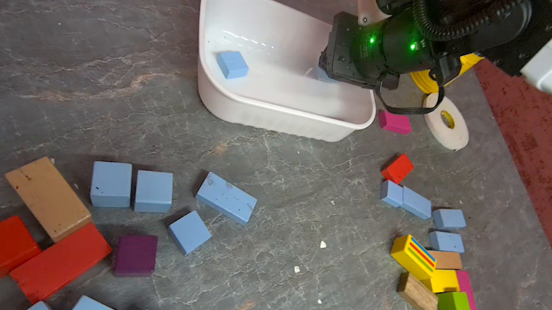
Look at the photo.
> Suppose the gripper picks items starting from the bottom of the frame and working up. Which of the purple block at column 135, row 251 or the wood block at column 42, row 188 does it pick second?
The wood block
> After a 180-degree roll of the camera about its lens axis, is the wood block at column 42, row 188 pictured to the left or right of the purple block at column 135, row 251?
Right
> With x increasing rightward in the image, would sorting the list [the wood block at column 42, row 188, the purple block at column 135, row 251] by descending x leave it unchanged?
No
